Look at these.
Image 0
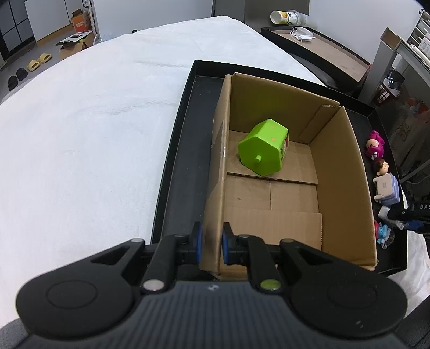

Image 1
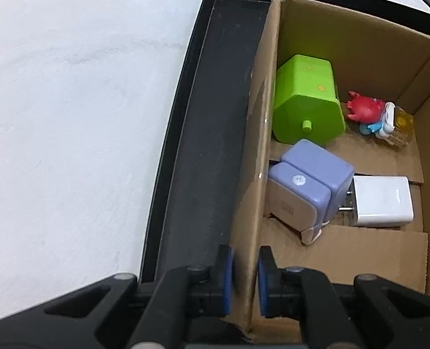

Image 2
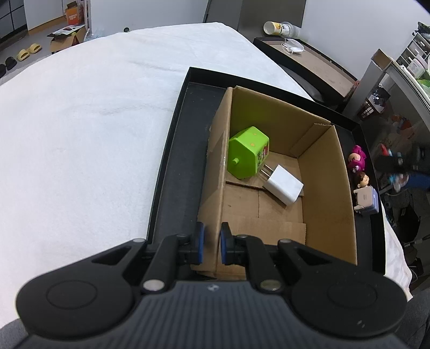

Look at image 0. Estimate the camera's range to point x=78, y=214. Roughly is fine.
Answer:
21 cm
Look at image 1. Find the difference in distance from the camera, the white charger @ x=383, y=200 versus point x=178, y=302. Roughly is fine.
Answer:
13 cm
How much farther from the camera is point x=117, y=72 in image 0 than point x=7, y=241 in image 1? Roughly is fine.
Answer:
11 cm
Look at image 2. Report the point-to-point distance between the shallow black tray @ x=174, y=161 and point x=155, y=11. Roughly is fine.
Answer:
143 cm
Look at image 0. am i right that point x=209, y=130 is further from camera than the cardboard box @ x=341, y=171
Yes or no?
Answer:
yes
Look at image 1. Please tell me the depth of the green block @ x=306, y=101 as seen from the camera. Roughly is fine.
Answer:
20 cm
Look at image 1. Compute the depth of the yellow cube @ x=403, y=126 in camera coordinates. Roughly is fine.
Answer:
22 cm
